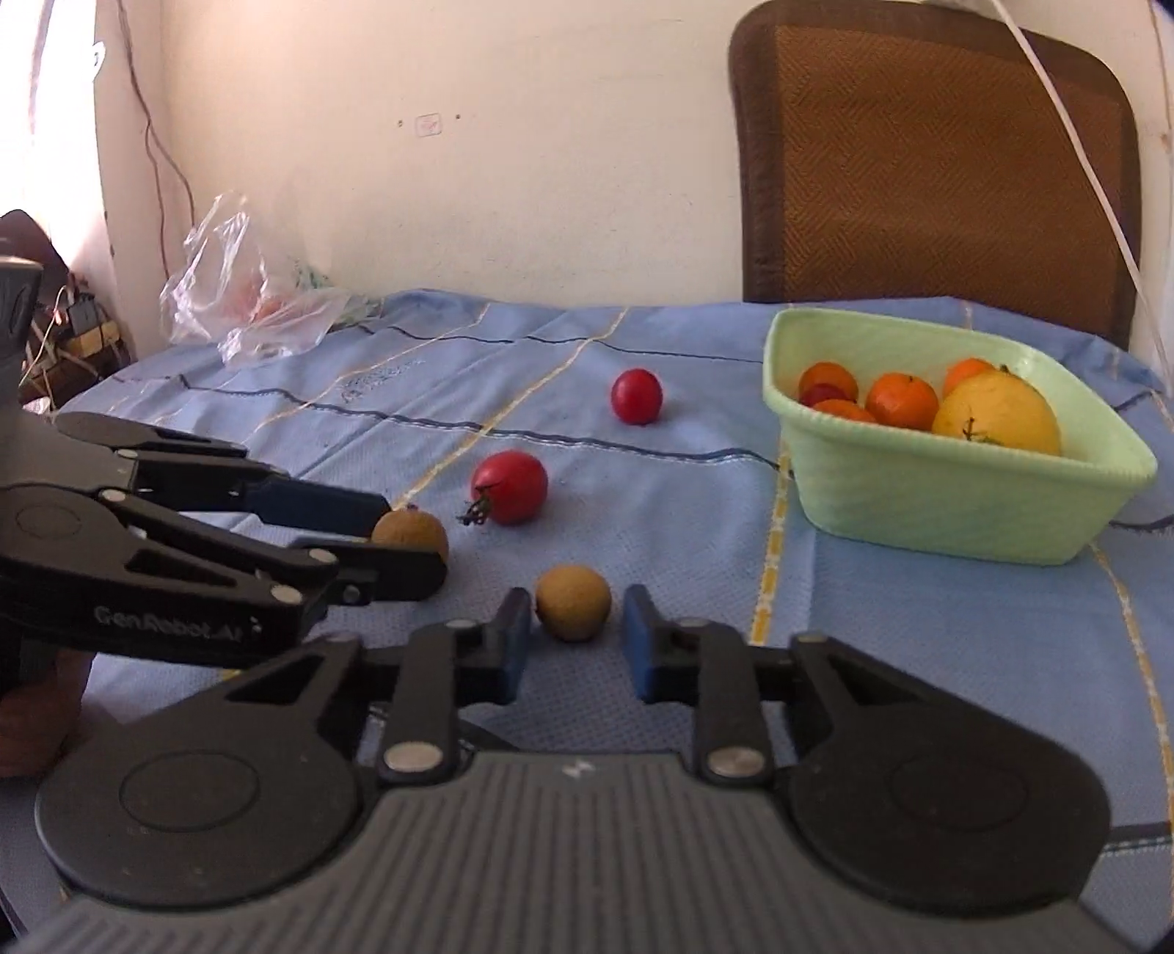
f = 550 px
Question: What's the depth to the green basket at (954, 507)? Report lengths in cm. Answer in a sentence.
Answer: I'd estimate 15.5 centimeters.

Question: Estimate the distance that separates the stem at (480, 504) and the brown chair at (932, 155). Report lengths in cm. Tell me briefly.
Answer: Approximately 42.3 centimeters.

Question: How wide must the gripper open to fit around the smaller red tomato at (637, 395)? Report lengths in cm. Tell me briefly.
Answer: Roughly 2.8 centimeters.

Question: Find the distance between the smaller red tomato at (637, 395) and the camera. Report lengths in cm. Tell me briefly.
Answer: 27.9 centimeters from the camera.

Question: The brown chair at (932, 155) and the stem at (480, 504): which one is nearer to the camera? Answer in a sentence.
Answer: The stem is the nearer one.

